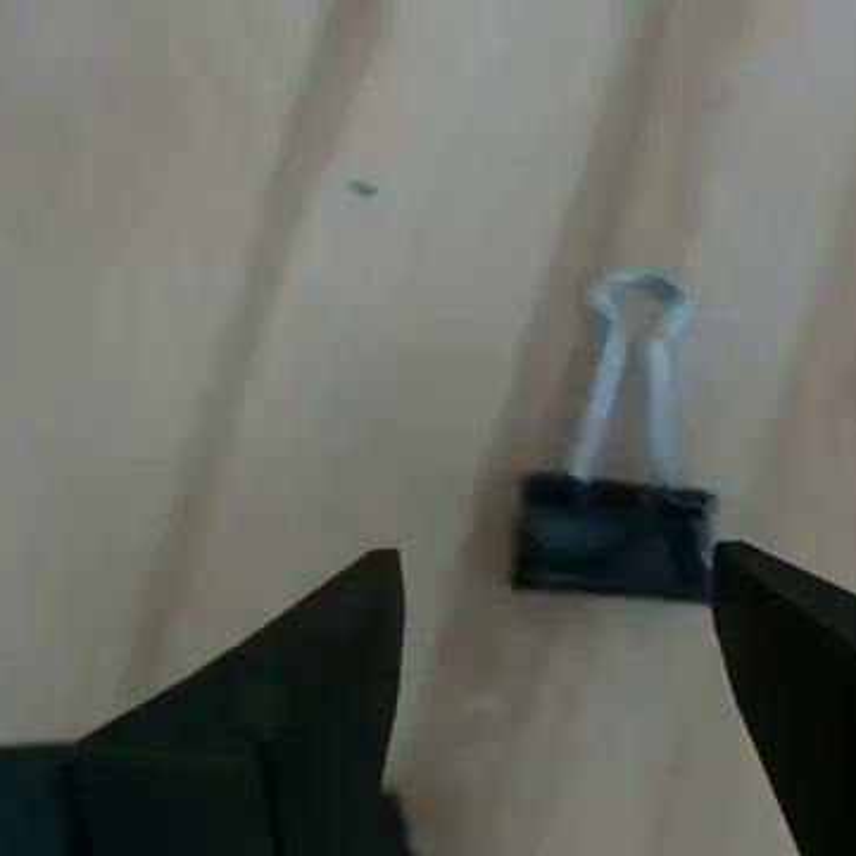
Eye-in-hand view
- How far does the hand need to go straight ahead to be even with the clip at 612,529?
A) 1.8cm
B) 3.4cm
- A
